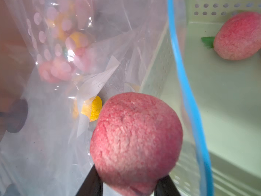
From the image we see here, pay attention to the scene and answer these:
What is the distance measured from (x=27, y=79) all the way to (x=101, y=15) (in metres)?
0.380

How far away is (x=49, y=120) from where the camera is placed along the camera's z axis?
1.255 feet

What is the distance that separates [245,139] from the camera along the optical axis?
0.189 meters

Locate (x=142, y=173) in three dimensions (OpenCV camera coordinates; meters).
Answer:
(0.006, 0.037, 0.067)

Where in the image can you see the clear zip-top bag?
(51,140)

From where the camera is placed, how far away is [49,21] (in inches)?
11.72

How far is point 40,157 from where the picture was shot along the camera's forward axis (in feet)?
1.202

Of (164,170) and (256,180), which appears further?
(256,180)

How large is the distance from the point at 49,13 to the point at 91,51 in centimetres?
13.6

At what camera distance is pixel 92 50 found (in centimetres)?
30.6

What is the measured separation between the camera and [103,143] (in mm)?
72

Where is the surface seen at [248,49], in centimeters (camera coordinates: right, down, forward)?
(17.3, -6.6, 18.4)

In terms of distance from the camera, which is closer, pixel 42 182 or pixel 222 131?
pixel 222 131

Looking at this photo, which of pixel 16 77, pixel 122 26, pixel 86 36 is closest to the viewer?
pixel 86 36

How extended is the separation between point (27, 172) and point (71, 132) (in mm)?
202

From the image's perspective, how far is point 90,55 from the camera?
302 mm

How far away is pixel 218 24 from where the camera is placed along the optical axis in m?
0.235

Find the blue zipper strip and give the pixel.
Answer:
(181, 82)

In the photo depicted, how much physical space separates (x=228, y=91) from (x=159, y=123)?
0.658ft

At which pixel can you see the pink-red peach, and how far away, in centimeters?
(135, 140), 6.9 centimeters
